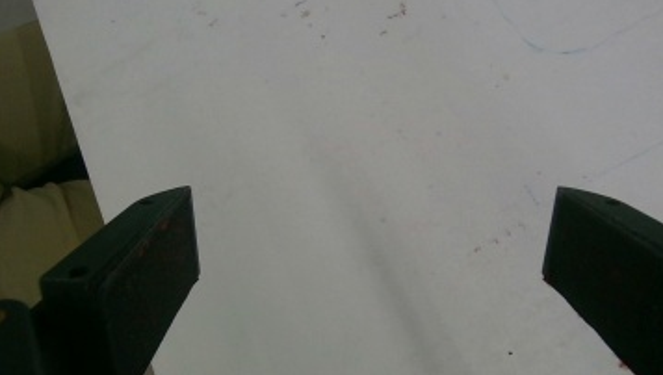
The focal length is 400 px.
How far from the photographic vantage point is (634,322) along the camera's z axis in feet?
0.246

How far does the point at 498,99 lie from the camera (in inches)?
10.01

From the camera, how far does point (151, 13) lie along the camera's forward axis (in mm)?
296

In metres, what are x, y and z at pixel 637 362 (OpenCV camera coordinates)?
(0.057, 0.033, 0.075)

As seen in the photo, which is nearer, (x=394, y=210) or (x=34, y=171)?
(x=394, y=210)

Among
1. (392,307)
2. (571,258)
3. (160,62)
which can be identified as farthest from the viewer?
(160,62)

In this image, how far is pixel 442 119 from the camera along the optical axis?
255 millimetres

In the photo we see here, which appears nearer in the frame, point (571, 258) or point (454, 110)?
point (571, 258)

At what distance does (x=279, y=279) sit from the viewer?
0.809ft

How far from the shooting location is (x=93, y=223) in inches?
15.80

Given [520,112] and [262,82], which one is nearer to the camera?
[520,112]

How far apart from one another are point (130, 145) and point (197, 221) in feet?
0.245

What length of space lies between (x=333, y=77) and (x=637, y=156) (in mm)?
192

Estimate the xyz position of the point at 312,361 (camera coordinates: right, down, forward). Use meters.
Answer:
(-0.011, 0.101, 0.235)

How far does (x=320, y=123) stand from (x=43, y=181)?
40.6cm

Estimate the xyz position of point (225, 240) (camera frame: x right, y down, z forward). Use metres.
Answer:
(-0.067, 0.033, 0.255)

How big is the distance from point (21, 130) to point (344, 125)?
0.389 metres

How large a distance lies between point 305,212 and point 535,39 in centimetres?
18.6

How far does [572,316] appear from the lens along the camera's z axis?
0.225m

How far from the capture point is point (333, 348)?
23.5 cm

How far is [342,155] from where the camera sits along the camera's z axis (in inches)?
10.15

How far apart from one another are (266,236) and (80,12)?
23.0cm

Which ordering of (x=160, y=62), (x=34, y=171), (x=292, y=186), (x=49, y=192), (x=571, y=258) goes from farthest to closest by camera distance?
(x=34, y=171), (x=49, y=192), (x=160, y=62), (x=292, y=186), (x=571, y=258)
